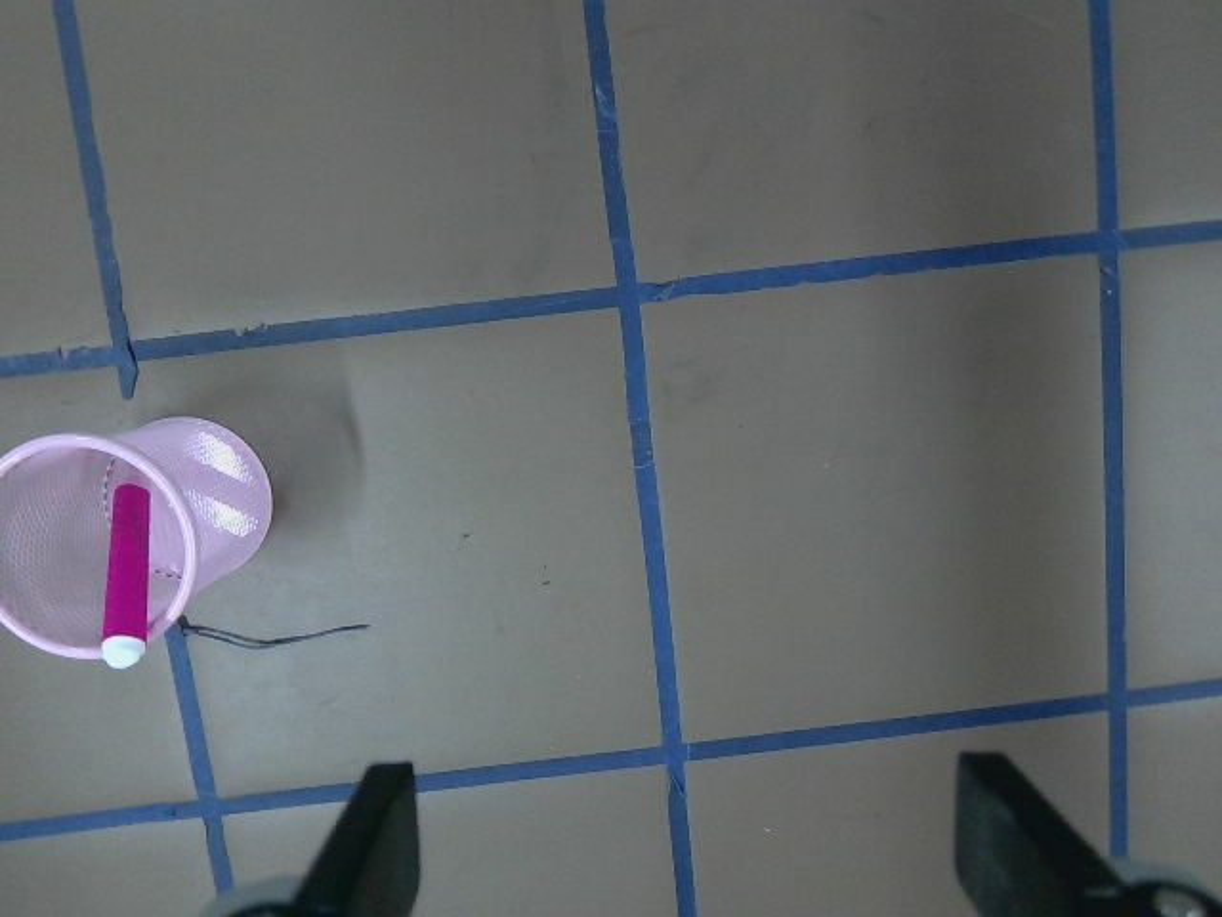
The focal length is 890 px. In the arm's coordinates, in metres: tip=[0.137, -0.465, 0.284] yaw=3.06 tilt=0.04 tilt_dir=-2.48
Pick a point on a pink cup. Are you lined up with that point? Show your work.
Pink cup: at (205, 478)
Spot straight below the gripper: (625, 522)
Gap right in the image ~ -0.183 m
Gap up in the image ~ 0.034 m
Image right, in the arm's axes = (cos(yaw), sin(yaw)) = (cos(3.06), sin(3.06)) = (-0.997, 0.082)
Image up, in the arm's axes = (-sin(yaw), cos(yaw)) = (-0.082, -0.997)
Move = gap right * image right + gap up * image up = -0.183 * (-0.997, 0.082) + 0.034 * (-0.082, -0.997) = (0.180, -0.049) m
New position = tip + move = (0.137, -0.465) + (0.180, -0.049) = (0.317, -0.514) m
Distance to move = sqrt(0.180**2 + (-0.049)**2) = 0.187 m
Lined up (within 0.02 m)? 0.187 >= 0.02, so no
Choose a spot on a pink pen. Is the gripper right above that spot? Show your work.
Pink pen: at (125, 625)
Spot straight below the gripper: (625, 522)
Gap right in the image ~ -0.197 m
Gap up in the image ~ -0.017 m
Image right, in the arm's axes = (cos(yaw), sin(yaw)) = (cos(3.06), sin(3.06)) = (-0.997, 0.082)
Image up, in the arm's axes = (-sin(yaw), cos(yaw)) = (-0.082, -0.997)
Move = gap right * image right + gap up * image up = -0.197 * (-0.997, 0.082) + (-0.017) * (-0.082, -0.997) = (0.198, 0.001) m
New position = tip + move = (0.137, -0.465) + (0.198, 0.001) = (0.335, -0.464) m
Distance to move = sqrt(0.198**2 + 0.001**2) = 0.198 m
Lined up (within 0.02 m)? 0.198 >= 0.02, so no
